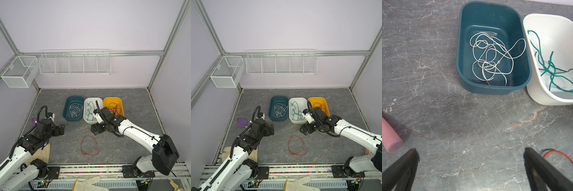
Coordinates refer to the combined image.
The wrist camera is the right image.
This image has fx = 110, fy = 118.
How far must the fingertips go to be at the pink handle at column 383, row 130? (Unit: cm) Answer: 18.8 centimetres
